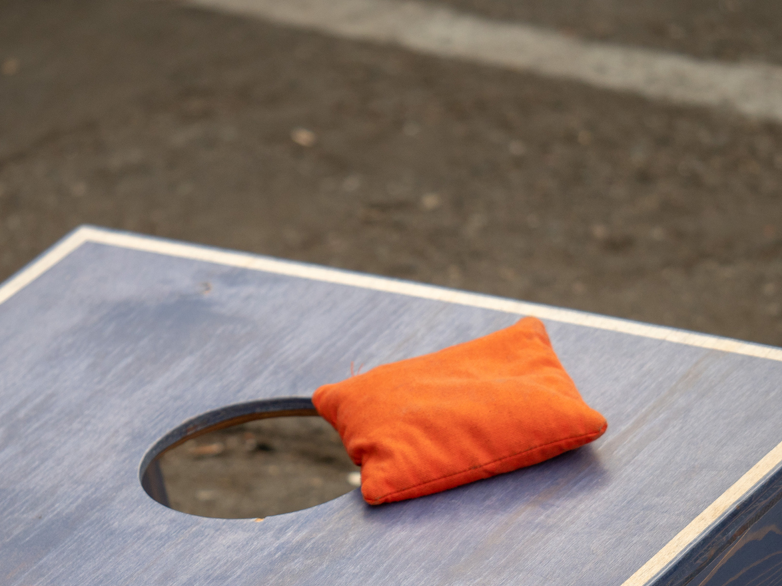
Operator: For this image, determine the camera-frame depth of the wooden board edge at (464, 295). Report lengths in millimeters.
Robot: 1364 millimeters
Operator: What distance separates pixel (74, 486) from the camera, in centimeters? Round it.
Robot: 125 centimeters
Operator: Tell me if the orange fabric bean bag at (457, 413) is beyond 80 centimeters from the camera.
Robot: yes
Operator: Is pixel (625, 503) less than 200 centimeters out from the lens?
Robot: yes
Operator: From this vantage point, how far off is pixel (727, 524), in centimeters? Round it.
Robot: 114 centimeters
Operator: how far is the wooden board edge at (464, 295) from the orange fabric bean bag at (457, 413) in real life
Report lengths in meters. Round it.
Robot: 0.18 meters
